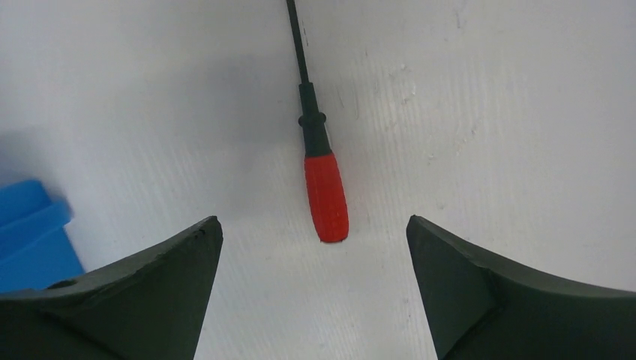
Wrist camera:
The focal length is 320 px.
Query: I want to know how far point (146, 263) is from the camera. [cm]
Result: 8.9 cm
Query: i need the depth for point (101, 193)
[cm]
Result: 21.1 cm
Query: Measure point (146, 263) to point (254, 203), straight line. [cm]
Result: 12.6 cm
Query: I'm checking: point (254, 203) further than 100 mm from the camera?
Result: yep
